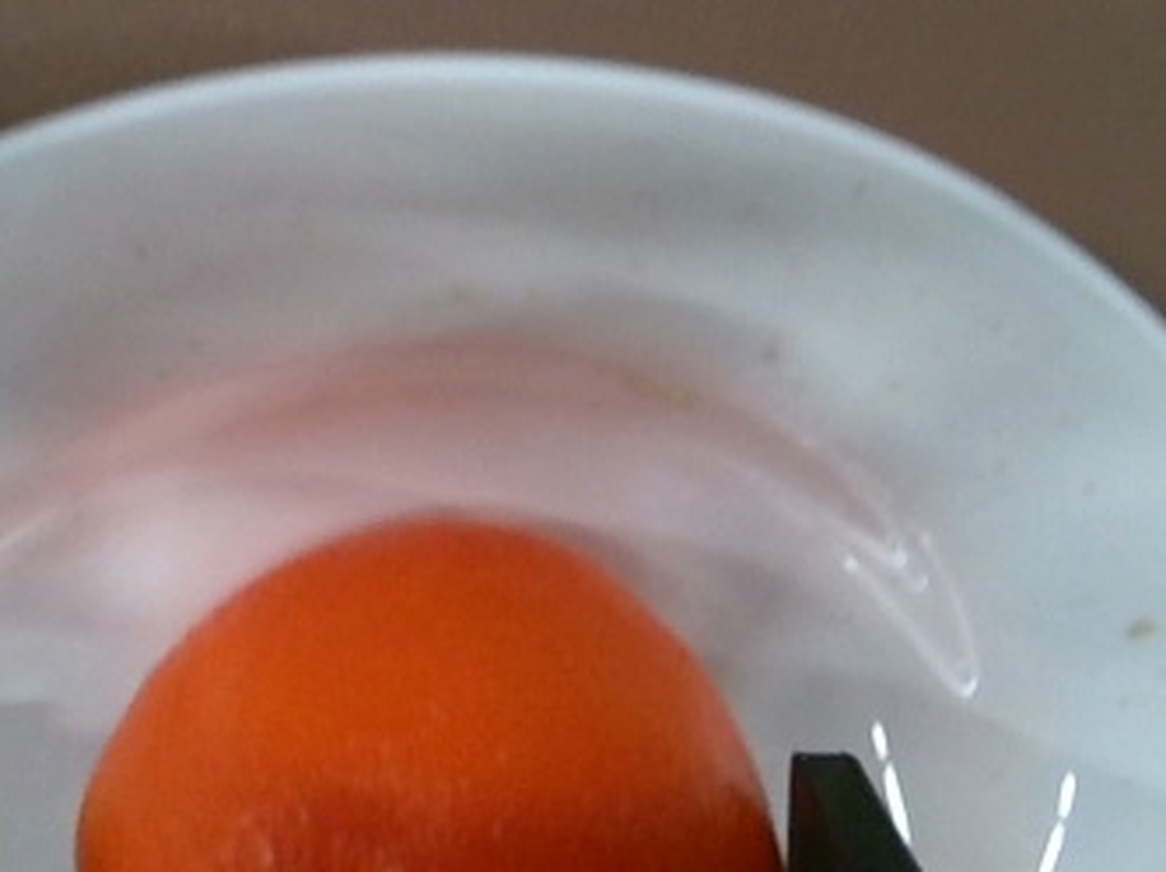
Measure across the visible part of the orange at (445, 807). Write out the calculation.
Physical span ≈ 6.8 cm
Edges: (82, 807), (765, 807)
Span in the image = 765 − 82 = 683 px
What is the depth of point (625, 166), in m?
0.125
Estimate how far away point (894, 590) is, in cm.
16.0
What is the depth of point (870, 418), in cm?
14.7
